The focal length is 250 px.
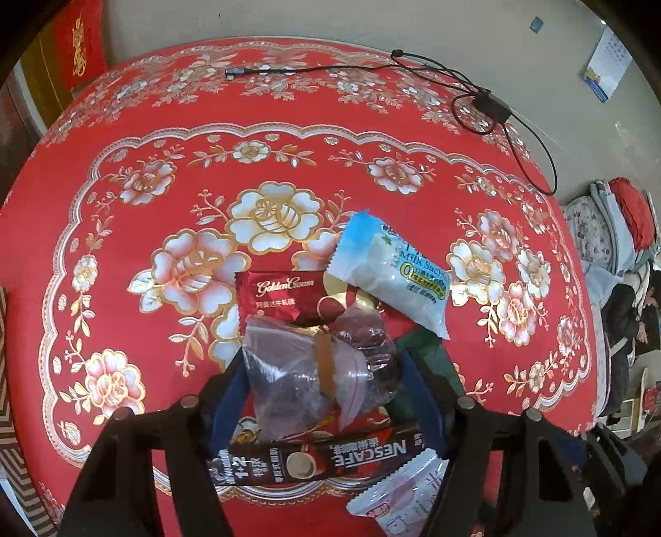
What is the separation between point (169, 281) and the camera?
0.417 ft

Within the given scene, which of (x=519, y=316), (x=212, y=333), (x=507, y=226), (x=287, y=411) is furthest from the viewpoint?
(x=507, y=226)

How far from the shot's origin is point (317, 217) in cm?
15.9

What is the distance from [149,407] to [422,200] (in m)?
0.23

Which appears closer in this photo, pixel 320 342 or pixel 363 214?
pixel 320 342

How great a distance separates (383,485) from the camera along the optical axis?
102mm

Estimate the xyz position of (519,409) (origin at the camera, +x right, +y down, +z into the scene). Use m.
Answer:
(0.158, 0.102, 0.143)

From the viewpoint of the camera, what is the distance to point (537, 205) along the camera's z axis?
0.24 metres

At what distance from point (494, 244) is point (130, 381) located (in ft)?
0.94

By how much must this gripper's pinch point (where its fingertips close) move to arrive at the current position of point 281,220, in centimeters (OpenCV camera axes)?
(-2.8, -7.5, 2.3)

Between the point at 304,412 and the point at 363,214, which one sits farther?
the point at 363,214

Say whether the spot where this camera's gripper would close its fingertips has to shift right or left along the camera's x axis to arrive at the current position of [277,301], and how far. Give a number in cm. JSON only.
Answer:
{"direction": "left", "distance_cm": 2.6}

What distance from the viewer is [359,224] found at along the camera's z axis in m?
0.13

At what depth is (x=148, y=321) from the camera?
11.7cm

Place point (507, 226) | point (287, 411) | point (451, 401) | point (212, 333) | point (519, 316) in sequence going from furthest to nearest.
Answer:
1. point (507, 226)
2. point (519, 316)
3. point (212, 333)
4. point (287, 411)
5. point (451, 401)

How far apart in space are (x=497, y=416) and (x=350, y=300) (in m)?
0.09

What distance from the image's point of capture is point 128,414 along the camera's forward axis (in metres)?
0.06

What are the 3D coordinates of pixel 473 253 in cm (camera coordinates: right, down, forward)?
(11.8, -2.5, 17.9)

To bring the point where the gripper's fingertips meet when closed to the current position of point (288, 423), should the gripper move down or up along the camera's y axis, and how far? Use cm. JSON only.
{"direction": "down", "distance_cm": 2.7}

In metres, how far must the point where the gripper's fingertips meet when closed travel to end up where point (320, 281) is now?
0.04

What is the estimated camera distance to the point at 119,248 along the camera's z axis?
0.12 meters

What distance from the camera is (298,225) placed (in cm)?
15.5

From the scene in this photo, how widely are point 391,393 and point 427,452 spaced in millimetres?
46

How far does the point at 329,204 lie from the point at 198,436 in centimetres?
15.1

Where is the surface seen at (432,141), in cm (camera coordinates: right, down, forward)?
(11.2, -15.2, 22.1)

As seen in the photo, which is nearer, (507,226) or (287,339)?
(287,339)

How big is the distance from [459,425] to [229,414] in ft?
0.26
